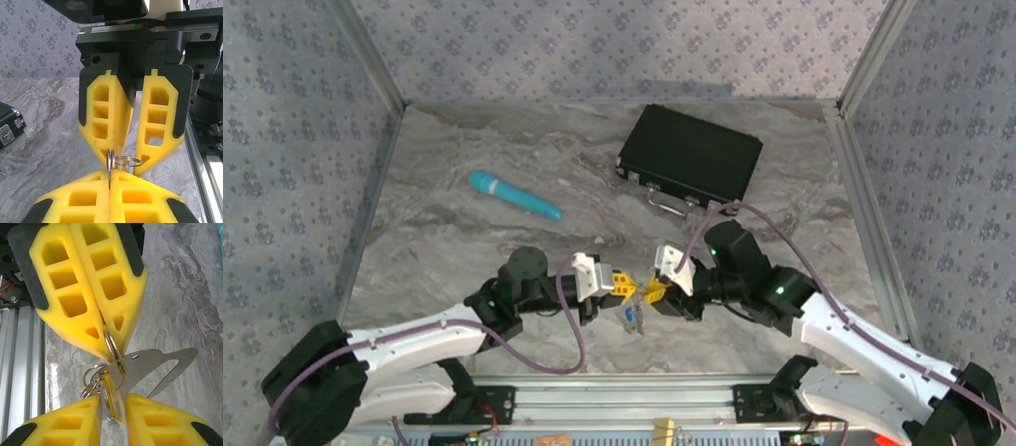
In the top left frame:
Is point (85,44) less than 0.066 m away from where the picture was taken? no
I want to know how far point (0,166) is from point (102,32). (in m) ~0.338 m
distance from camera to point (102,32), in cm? ~12.2 cm
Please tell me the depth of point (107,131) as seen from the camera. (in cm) ~12.4 cm
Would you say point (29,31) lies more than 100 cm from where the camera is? no
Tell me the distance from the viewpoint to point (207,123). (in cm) ~36.8 cm
